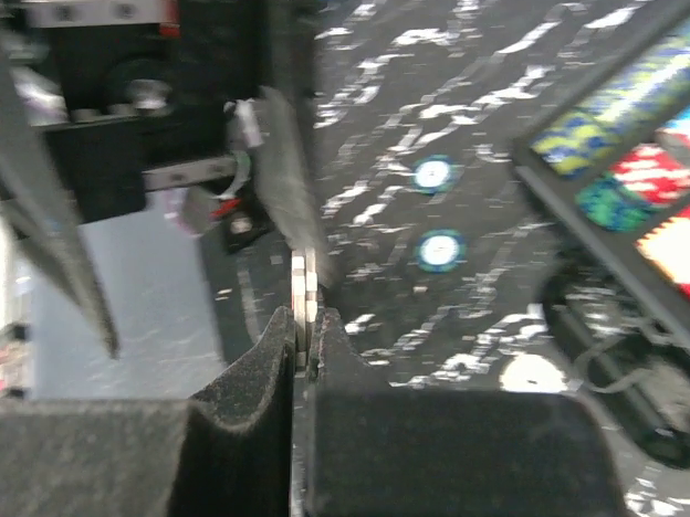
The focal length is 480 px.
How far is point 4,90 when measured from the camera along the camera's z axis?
5.88 inches

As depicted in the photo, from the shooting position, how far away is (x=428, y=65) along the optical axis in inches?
19.33

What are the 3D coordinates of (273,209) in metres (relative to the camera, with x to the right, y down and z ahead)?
(-0.035, -0.024, 0.233)

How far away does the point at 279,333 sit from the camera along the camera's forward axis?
0.117 meters

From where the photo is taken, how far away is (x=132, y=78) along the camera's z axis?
0.195 metres

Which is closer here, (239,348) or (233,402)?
(233,402)

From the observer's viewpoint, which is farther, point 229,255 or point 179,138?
point 229,255

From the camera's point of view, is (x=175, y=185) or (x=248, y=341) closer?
(x=175, y=185)

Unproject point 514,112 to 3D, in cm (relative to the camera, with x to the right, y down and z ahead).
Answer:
(14.9, -12.9, 42.5)

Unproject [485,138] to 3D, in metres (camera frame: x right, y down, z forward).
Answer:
(0.126, -0.107, 0.431)

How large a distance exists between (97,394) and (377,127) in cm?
48.0

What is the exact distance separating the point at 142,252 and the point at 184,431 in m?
0.662

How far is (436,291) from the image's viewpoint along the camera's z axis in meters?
0.410

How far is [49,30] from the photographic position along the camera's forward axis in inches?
6.61

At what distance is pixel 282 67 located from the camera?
196mm

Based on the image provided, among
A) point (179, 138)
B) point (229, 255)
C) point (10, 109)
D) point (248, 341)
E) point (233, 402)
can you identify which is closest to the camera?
point (233, 402)

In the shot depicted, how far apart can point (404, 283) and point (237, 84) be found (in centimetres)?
25.9

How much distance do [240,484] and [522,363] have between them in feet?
1.096

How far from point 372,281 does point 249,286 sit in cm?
15.3

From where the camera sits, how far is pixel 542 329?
35.7cm

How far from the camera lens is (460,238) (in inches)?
16.29

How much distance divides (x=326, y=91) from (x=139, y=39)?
38.9 centimetres

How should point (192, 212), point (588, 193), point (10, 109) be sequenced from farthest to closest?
point (192, 212)
point (588, 193)
point (10, 109)
